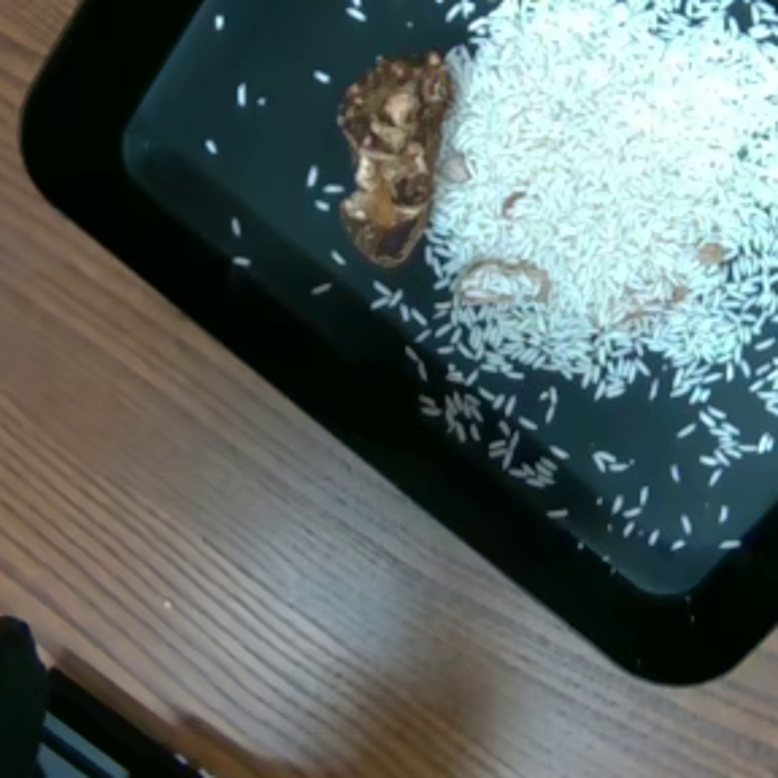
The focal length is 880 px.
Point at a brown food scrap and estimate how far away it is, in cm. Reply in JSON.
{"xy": [398, 101], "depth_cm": 25.3}
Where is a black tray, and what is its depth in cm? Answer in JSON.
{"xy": [128, 104], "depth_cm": 29.0}
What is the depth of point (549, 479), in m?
0.293
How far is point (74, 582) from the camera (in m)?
0.338
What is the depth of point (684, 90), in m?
0.261
